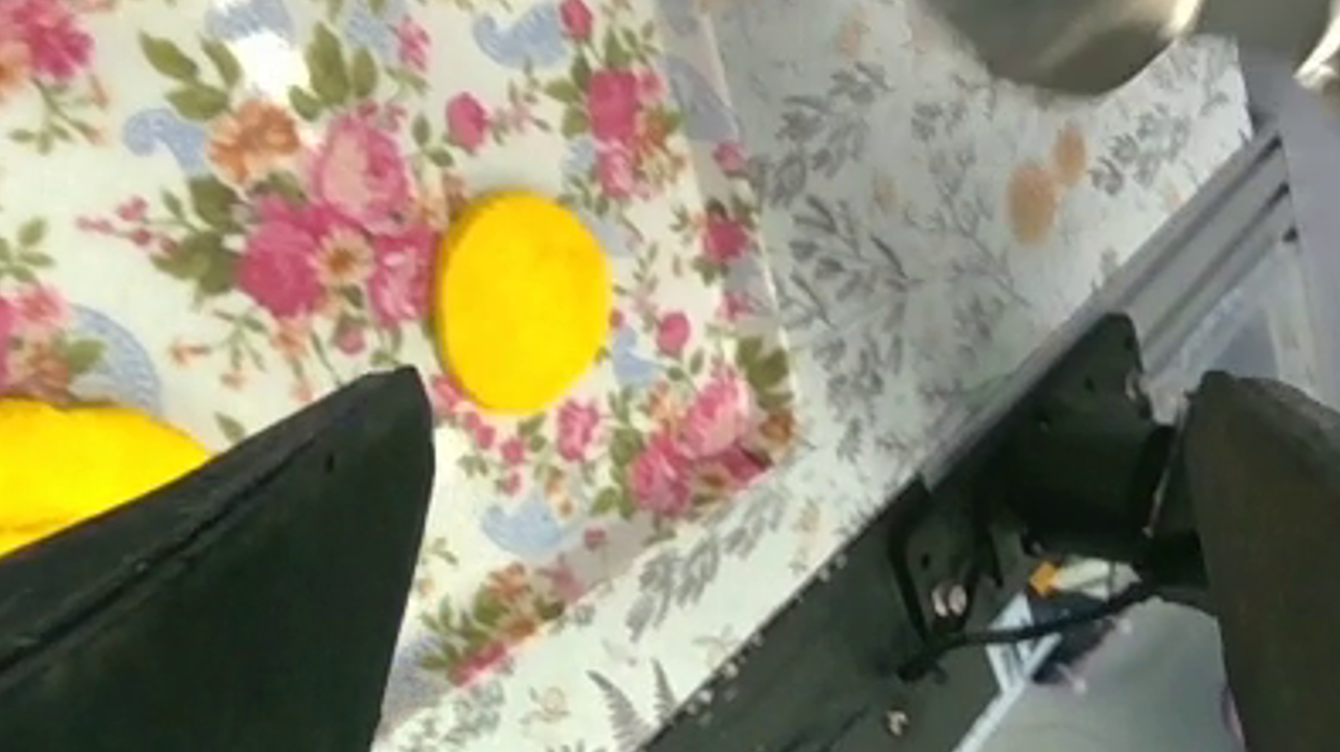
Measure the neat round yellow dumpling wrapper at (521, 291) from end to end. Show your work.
True size ≈ 6.5 cm
Edge pixels: (508, 414), (533, 194)
Apparent size = √((533 - 508)² + (414 - 194)²) = 221 px
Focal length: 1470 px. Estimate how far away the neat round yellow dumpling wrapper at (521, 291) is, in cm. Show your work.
Distance = focal length · true size / apparent size = 1470 · 6.5 / 221 = 43.2 cm
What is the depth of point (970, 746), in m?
0.626
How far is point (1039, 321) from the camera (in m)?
0.672
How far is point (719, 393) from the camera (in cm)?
51.0
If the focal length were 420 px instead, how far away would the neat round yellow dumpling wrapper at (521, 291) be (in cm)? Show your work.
Distance = focal length · true size / apparent size = 420 · 6.5 / 221 = 12.4 cm
